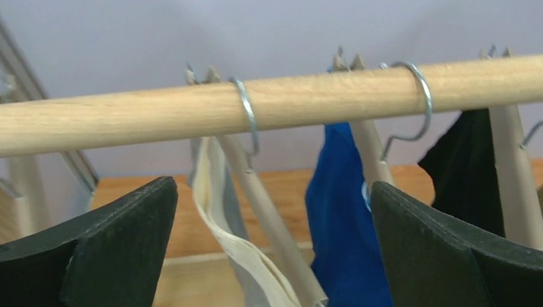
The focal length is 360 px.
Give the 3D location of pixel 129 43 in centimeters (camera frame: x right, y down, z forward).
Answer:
(-23.6, -18.2, 57.9)

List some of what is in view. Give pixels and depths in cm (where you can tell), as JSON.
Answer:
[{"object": "rail", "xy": [162, 107], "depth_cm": 17.7}, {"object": "grey-beige underwear", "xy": [232, 239]}]

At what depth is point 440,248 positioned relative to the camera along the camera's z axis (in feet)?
0.279

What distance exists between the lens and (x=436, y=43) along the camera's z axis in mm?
608

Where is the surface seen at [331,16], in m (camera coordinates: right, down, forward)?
(0.096, -0.219, 0.560)

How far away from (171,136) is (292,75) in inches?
19.20

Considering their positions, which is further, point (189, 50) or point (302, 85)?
point (189, 50)

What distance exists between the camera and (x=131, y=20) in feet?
1.795

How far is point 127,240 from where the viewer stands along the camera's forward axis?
0.104 meters

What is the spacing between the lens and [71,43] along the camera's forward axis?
22.62 inches

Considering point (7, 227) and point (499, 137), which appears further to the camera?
point (499, 137)

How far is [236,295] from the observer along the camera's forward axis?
2.192ft

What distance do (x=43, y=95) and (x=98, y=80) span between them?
0.383ft

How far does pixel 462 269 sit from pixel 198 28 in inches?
22.11

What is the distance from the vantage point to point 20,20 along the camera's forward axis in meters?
0.538

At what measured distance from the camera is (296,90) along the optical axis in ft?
0.604

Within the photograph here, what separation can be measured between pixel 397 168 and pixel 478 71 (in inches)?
27.71
